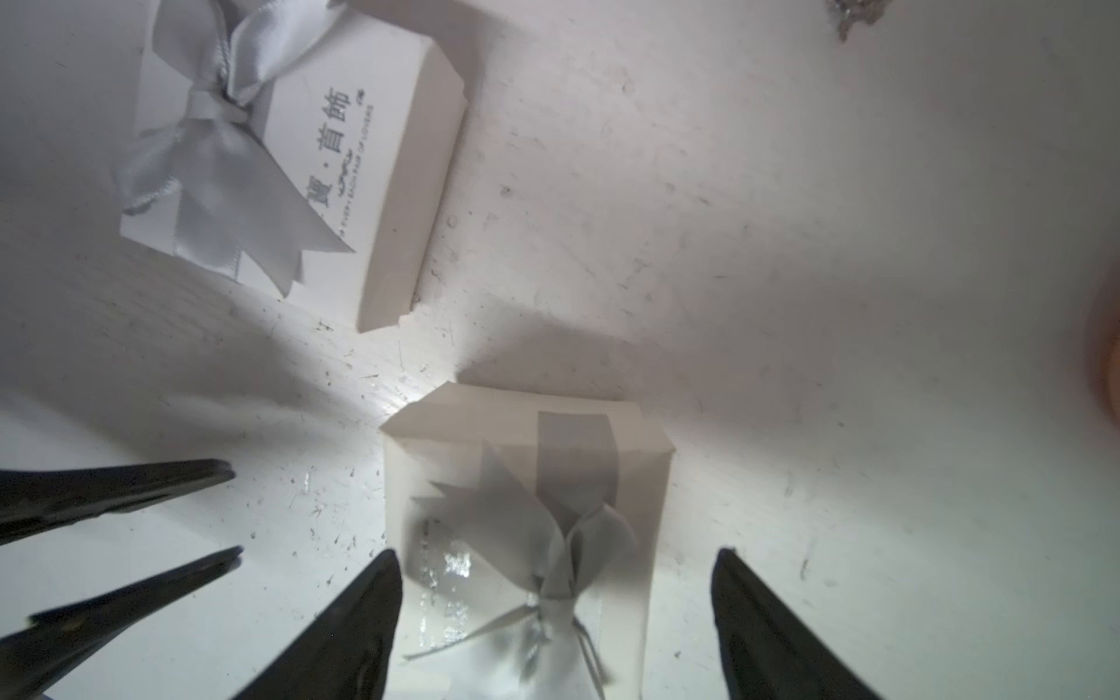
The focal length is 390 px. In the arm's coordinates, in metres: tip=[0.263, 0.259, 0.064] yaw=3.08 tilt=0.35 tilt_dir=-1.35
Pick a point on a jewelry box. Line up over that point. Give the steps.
Jewelry box: pixel (528, 448)
Where the gripper would land: (559, 570)
Offset right in the picture ~ -0.008 m
Offset up in the picture ~ 0.027 m
Picture right, in the arm's axes = (cos(yaw), sin(yaw)) = (cos(3.08), sin(3.08)) = (-0.998, 0.062)
Picture up, in the arm's axes = (-sin(yaw), cos(yaw)) = (-0.062, -0.998)
Move = offset right * picture right + offset up * picture up = -0.008 * (-0.998, 0.062) + 0.027 * (-0.062, -0.998) = (0.006, -0.027) m
Target = tip + move = (0.263, 0.259) + (0.006, -0.027) = (0.269, 0.232) m
Distance to move = sqrt(0.006**2 + (-0.027)**2) = 0.028 m
Lined up before moving (within 0.02 m)? 0.028 >= 0.02, so no
